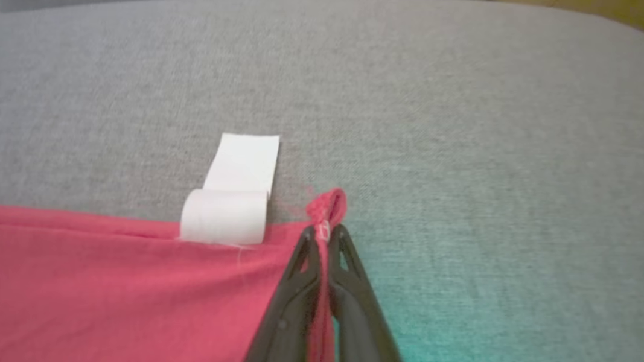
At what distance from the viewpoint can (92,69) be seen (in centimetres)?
15.5

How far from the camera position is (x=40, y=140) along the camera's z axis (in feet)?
0.422

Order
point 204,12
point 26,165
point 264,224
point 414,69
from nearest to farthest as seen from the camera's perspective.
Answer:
point 264,224 → point 26,165 → point 414,69 → point 204,12

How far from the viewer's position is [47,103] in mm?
141

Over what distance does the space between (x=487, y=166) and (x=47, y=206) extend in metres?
0.183

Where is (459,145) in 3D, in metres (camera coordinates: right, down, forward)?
(0.063, -0.016, 0.138)

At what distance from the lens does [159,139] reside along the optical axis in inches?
5.16

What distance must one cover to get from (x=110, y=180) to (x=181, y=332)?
2.78 inches

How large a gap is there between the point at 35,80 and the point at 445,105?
20.8 centimetres

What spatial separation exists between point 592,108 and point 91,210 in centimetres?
24.4

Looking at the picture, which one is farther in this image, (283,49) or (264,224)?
(283,49)

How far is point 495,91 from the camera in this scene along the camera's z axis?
15.9cm

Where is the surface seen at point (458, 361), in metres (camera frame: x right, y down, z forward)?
(0.046, 0.061, 0.094)

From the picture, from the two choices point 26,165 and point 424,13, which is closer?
point 26,165

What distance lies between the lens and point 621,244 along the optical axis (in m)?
0.119

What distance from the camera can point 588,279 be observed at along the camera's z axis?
111 mm

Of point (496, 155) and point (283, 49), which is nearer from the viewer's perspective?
point (496, 155)

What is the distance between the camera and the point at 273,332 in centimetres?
6.0

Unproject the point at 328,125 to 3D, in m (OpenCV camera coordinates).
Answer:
(0.003, -0.025, 0.140)

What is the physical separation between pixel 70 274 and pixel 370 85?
0.148 metres

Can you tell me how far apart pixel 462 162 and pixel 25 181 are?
184 mm

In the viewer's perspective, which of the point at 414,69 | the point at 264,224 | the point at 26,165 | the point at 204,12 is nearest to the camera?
the point at 264,224

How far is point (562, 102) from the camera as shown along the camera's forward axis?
15.9 centimetres
